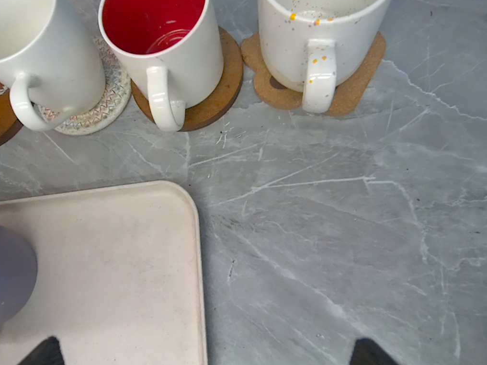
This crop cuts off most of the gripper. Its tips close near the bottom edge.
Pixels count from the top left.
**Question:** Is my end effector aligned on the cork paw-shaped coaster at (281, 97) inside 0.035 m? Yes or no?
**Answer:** No

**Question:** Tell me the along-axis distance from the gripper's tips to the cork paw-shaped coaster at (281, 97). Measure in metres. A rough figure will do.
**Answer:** 0.22

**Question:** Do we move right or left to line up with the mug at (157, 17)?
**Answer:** left

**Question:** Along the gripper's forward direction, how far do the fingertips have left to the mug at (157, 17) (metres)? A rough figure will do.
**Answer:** 0.25

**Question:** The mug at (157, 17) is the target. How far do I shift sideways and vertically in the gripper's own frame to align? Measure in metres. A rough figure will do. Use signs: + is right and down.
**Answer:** [-0.04, -0.07]

